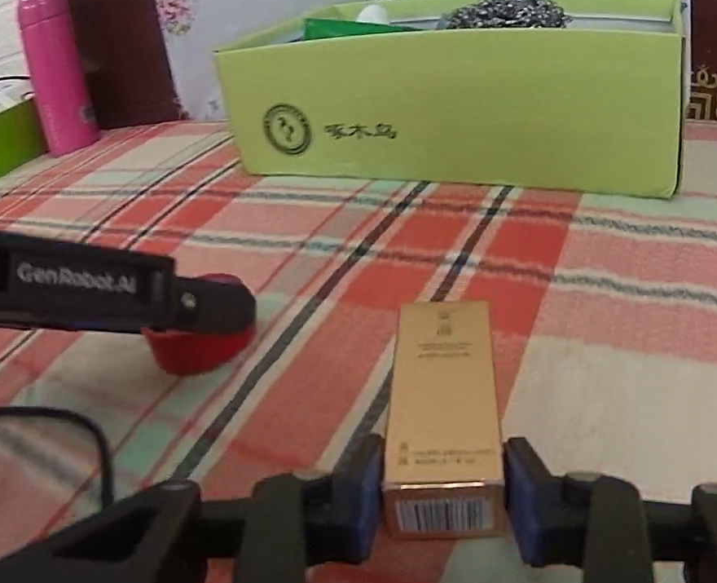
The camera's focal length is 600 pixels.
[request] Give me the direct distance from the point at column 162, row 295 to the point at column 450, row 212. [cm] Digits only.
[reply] 18.7
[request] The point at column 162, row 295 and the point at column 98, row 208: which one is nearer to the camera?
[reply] point at column 162, row 295
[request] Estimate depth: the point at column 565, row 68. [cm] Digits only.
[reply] 27.0
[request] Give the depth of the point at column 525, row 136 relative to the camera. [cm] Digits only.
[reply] 30.2
